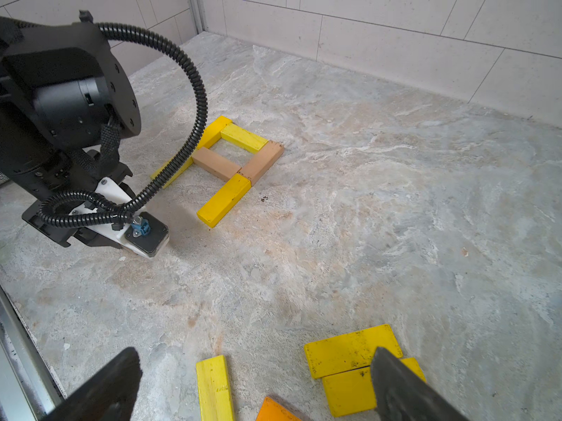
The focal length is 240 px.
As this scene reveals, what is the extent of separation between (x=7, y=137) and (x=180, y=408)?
0.865ft

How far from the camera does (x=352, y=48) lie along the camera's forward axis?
0.552 metres

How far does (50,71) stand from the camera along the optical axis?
138mm

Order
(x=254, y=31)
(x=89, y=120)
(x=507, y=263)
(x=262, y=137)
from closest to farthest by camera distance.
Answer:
(x=89, y=120)
(x=507, y=263)
(x=262, y=137)
(x=254, y=31)

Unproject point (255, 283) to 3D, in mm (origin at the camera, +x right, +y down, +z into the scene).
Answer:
(-34, 86, 289)

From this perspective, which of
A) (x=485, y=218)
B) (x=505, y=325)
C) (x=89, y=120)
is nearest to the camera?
(x=89, y=120)

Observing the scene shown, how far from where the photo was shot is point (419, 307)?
28.1cm

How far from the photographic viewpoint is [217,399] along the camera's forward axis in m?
0.213

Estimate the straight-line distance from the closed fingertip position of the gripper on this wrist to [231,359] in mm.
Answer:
182

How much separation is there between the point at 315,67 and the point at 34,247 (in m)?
0.640

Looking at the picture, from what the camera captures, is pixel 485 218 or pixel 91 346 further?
pixel 485 218

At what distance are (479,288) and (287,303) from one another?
0.718 ft

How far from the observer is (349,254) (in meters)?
0.315

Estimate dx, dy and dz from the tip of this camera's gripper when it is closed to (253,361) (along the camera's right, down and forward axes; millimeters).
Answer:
(-19, 95, 150)

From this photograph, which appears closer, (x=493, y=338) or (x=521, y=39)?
(x=493, y=338)

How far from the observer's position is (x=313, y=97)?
516 mm

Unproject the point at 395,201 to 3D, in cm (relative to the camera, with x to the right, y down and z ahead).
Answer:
(16.0, -1.0, 36.4)

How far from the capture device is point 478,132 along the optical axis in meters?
0.449

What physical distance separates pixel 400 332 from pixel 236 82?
0.545 meters

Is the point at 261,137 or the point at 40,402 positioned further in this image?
the point at 261,137

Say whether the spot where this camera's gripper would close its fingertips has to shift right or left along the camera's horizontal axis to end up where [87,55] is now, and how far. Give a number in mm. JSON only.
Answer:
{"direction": "left", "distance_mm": 112}

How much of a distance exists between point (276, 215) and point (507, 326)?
276mm

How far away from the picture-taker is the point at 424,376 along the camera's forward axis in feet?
0.800

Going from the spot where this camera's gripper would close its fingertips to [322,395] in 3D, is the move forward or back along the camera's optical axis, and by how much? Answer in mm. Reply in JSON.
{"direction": "forward", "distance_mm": 137}

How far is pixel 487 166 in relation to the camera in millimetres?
405

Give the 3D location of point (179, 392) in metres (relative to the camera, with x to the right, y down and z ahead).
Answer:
(-0.105, 0.174, 0.222)

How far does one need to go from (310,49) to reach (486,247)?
524mm
